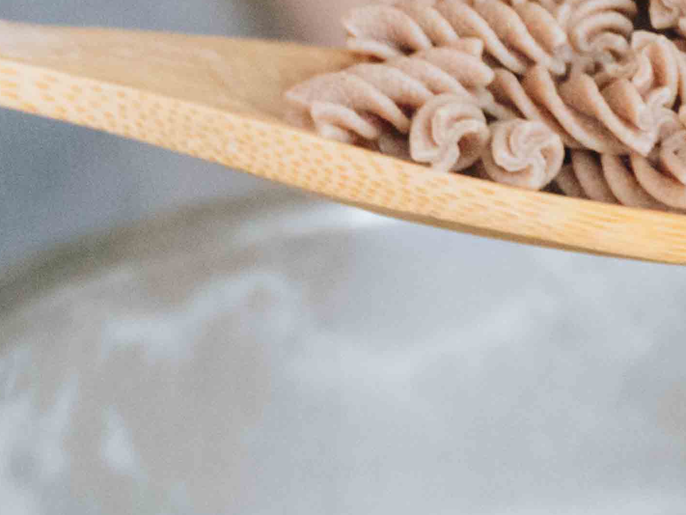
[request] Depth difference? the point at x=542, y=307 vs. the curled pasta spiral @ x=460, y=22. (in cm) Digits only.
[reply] 9.6
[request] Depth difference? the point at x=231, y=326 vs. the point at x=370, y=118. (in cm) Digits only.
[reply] 8.2
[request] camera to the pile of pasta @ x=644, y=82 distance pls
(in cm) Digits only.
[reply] 38.7
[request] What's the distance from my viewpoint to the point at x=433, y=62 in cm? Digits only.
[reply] 39.0
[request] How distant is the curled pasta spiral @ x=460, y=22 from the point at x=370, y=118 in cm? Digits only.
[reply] 2.1
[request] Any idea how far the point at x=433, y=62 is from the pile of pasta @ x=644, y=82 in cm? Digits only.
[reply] 3.1
